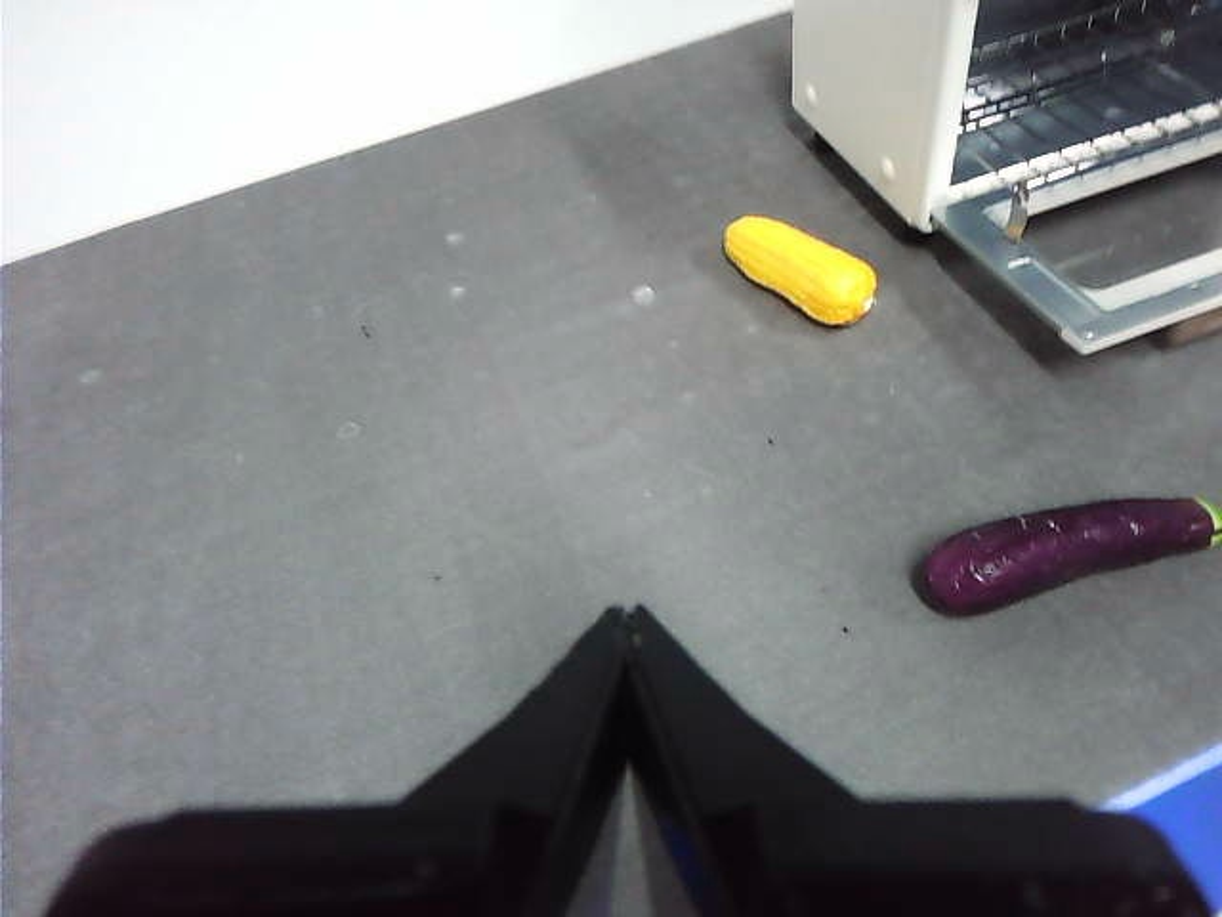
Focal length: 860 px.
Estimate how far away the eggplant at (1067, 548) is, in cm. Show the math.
Physical size ≈ 3.6 cm
Edge pixels: (1056, 508), (1076, 580)
Apparent size = √((1076 - 1056)² + (580 - 508)²) = 75 px
Distance from the camera = focal length · physical size / apparent size = 860 · 3.6 / 75 = 41.3 cm
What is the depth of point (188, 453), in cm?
59.6
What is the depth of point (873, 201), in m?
0.671
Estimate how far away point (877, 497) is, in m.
0.496
